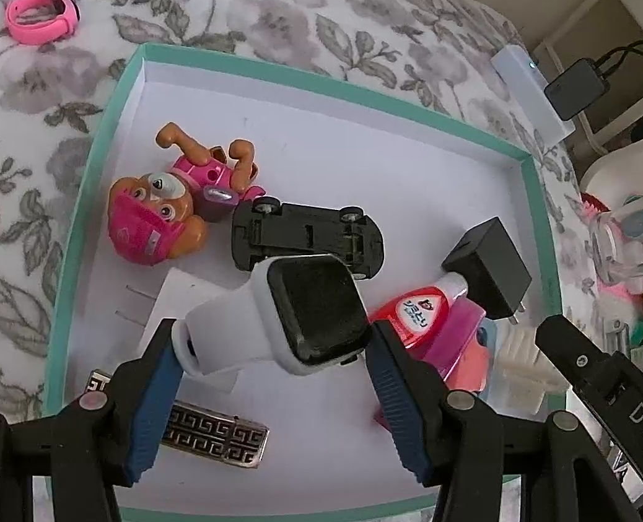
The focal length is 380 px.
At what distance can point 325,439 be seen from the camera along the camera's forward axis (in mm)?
175

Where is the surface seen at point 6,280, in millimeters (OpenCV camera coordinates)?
(-151, 13, 138)

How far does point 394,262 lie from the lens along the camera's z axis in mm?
219

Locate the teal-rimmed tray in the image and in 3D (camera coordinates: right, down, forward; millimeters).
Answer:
(75, 241), at (-102, -7, 135)

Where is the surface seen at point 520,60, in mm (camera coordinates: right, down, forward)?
(219, -203, 324)

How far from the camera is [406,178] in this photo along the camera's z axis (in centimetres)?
24.1

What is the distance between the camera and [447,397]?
0.271ft

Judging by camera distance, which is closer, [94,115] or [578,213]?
[94,115]

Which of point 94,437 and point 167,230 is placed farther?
point 167,230

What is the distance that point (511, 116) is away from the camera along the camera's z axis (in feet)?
1.071

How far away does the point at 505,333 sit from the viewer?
23.6 centimetres

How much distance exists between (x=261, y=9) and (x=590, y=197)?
396 mm

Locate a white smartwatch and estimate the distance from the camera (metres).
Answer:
(292, 318), 0.094 metres

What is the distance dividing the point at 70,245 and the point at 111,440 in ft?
0.320

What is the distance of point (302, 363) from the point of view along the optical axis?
0.091 meters

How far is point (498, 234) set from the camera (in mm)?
220

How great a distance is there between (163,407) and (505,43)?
0.510 meters

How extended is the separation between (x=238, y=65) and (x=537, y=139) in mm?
310

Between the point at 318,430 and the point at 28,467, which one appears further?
the point at 318,430
